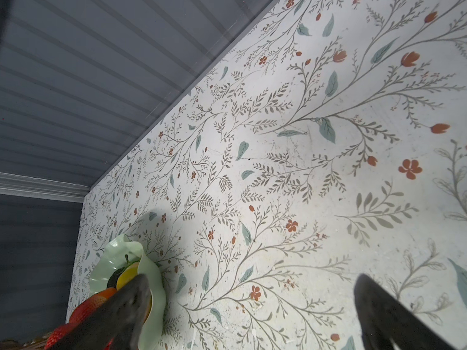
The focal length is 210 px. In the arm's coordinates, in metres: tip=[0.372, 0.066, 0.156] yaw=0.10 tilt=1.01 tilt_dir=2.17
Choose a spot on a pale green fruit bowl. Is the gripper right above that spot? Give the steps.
Pale green fruit bowl: at (120, 247)
Where the gripper would land: (339, 267)
Gap right in the image ≈ -0.362 m
Gap up in the image ≈ 0.023 m
Image right, in the arm's axes = (cos(yaw), sin(yaw)) = (cos(0.10), sin(0.10)) = (0.995, 0.100)
Image up, in the arm's axes = (-sin(yaw), cos(yaw)) = (-0.100, 0.995)
Move = gap right · image right + gap up · image up = -0.362 · (0.995, 0.100) + 0.023 · (-0.100, 0.995) = (-0.362, -0.013) m
Goal = tip + move = (0.372, 0.066) + (-0.362, -0.013) = (0.010, 0.053) m
Length of the move = √((-0.362)² + (-0.013)²) = 0.362 m
Lined up (within 0.02 m)? 0.362 ≥ 0.02, so no
